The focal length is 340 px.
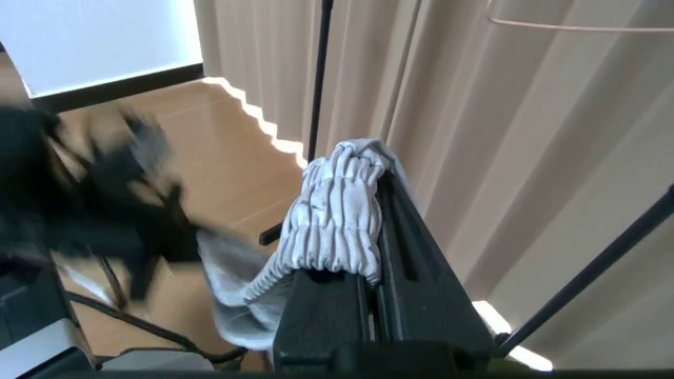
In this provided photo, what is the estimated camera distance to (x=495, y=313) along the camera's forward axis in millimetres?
1036

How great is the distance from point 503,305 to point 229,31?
4.411 ft

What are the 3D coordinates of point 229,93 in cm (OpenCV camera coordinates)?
(-54.9, -51.2, 176.5)

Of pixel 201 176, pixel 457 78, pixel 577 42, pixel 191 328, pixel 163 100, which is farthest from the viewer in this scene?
pixel 163 100

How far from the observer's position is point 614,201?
0.66 metres

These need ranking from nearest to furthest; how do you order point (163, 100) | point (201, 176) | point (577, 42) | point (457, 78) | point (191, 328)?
point (577, 42) < point (457, 78) < point (191, 328) < point (201, 176) < point (163, 100)

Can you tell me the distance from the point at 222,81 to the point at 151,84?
567mm

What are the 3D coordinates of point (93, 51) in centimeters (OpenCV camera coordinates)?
(-115.6, -67.5, 161.4)

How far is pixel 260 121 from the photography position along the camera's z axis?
1537mm

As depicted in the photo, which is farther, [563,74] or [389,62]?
[389,62]

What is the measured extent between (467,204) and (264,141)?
0.96m

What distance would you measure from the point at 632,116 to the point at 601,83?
74 millimetres

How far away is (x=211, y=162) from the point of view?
142.6 centimetres

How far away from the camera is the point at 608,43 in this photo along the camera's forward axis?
0.56 meters

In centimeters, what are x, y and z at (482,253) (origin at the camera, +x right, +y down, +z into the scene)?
(41.6, 17.2, 97.1)

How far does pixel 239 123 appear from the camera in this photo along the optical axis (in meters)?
1.60

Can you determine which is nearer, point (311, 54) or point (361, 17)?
point (361, 17)

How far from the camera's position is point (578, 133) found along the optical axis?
0.65m

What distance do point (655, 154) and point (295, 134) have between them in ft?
3.58

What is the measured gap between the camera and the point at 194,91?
5.883 ft

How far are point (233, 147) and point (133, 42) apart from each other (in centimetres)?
82.1

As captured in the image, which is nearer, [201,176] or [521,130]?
[521,130]

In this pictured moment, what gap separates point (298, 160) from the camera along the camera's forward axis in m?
1.45
